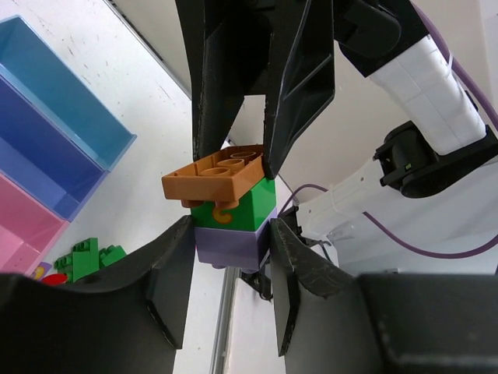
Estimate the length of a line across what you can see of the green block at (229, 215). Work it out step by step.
Physical span ≈ 3.9 cm
Endpoints: (203, 227), (275, 197)
Span in pixels = sqrt((275 - 203)^2 + (227 - 197)^2) = 78 px
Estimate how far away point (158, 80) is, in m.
0.597
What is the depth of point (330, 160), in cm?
87.8
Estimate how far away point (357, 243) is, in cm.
124.3
